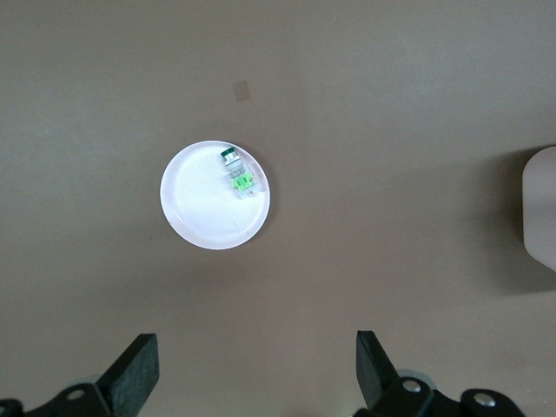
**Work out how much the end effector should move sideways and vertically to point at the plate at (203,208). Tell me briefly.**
Adjust 0.124 meters left and 0.031 meters up.

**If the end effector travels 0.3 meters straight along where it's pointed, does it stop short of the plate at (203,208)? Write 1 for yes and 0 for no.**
1

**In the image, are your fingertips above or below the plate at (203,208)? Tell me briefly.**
In the image, the fingertips are below the plate at (203,208).

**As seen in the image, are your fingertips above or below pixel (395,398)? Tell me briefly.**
In the image, the fingertips are above pixel (395,398).

